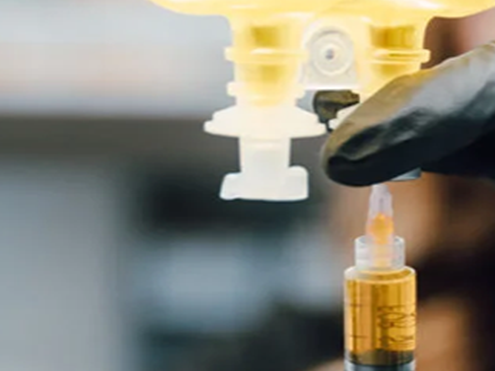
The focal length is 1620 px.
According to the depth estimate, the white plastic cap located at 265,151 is 36.6 cm from the camera.
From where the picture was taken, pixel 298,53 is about 36.6 cm away.
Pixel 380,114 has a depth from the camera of 35.1 cm.
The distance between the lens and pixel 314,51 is 37.2 cm.
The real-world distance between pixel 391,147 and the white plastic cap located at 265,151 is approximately 3.4 cm.
